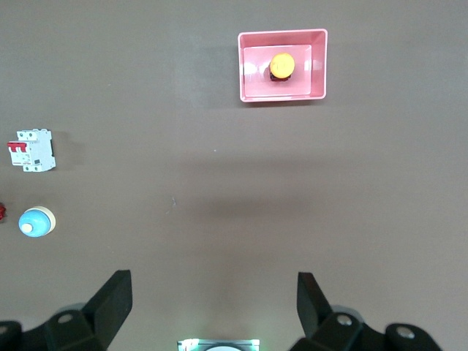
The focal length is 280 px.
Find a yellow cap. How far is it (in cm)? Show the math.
Position in the image: (281, 65)
Endpoints: (282, 53), (282, 78)
Size in the image = 78 - 53 = 25 px
Real size: about 3.9 cm
Depth = focal length * real size / size in the image = 280 * 3.9 / 25 = 43.7 cm
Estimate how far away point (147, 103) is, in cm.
54.6
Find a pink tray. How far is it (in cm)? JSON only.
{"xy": [306, 44], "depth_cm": 51.3}
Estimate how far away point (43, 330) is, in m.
0.102
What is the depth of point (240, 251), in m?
0.618
